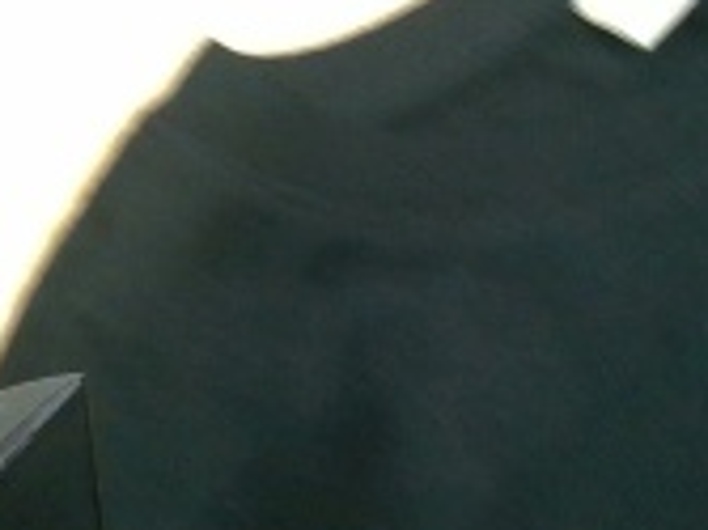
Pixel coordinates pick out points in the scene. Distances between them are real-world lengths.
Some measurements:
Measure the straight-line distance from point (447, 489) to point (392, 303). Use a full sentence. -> The actual distance between point (447, 489) and point (392, 303) is close to 1.2 inches.
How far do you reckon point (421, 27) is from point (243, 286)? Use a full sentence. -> The straight-line distance between point (421, 27) and point (243, 286) is 2.3 inches.
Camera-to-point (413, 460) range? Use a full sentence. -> Point (413, 460) lies at roughly 5.2 inches from the camera.
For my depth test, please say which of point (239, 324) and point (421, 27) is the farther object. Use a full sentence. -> Between point (239, 324) and point (421, 27), the more distant from the lens is point (421, 27).
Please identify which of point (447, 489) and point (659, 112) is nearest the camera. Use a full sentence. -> For point (447, 489) versus point (659, 112), closer to the camera is point (447, 489).
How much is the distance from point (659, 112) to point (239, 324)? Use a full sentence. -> Going straight from point (659, 112) to point (239, 324) covers 3.1 inches.
